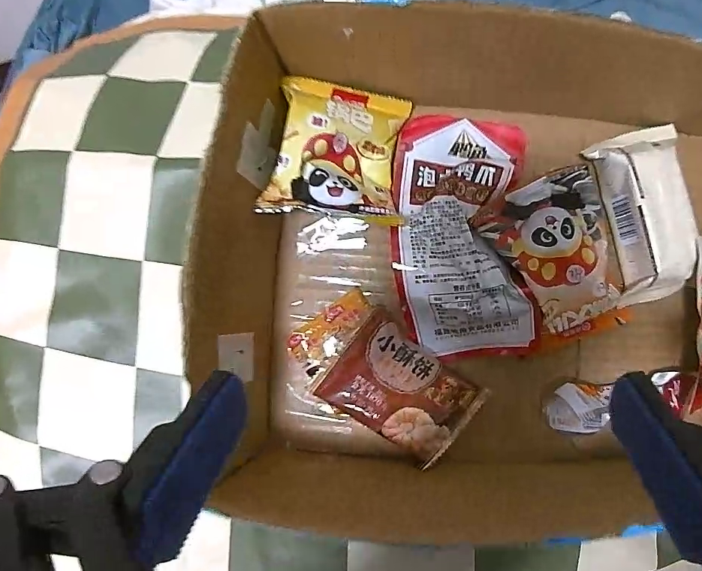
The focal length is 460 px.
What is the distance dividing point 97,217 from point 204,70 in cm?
14.2

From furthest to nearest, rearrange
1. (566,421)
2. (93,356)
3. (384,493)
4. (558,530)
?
(93,356)
(566,421)
(384,493)
(558,530)

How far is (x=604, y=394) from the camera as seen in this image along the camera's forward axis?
0.830 feet

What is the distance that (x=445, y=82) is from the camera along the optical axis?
0.853 ft

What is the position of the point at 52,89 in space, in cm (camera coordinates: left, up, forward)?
(27.4, 16.1, 31.9)

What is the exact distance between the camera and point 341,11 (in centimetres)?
20.4

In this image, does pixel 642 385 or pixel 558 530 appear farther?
pixel 558 530

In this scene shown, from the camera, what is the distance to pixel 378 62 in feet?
0.81

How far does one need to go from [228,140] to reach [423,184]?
12.6cm

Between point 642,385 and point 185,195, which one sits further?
point 185,195

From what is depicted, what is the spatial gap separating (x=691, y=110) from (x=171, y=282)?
0.37 meters

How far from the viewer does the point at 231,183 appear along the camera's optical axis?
0.745 ft

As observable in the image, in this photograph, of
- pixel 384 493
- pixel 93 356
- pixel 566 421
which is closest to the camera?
pixel 384 493

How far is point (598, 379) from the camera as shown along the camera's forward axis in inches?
10.44

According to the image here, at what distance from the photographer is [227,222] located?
229 mm

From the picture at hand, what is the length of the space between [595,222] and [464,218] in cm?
8.1

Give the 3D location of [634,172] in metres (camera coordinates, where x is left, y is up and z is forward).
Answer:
(-0.173, 0.068, 0.238)

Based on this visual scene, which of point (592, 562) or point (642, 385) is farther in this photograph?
point (592, 562)

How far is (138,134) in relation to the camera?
30.8 cm

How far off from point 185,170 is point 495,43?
218mm

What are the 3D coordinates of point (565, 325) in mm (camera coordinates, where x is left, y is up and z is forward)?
(-130, -27, 259)

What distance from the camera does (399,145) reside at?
0.29 m

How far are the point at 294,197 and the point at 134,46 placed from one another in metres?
0.26
